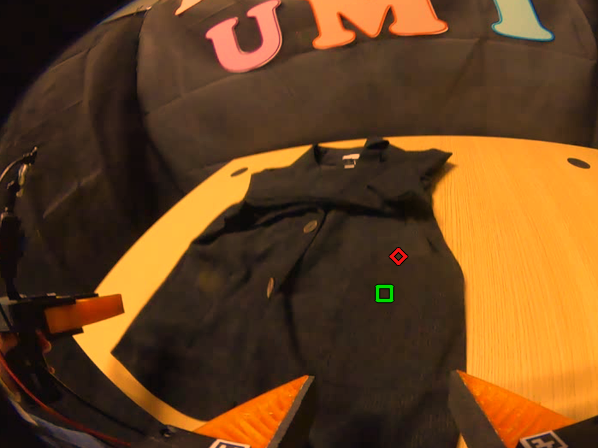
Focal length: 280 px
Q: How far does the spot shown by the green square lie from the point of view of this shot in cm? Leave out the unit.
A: 23.2
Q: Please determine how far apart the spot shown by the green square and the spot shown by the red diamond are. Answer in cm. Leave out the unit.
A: 5.5
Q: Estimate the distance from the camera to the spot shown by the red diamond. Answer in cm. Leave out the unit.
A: 26.8
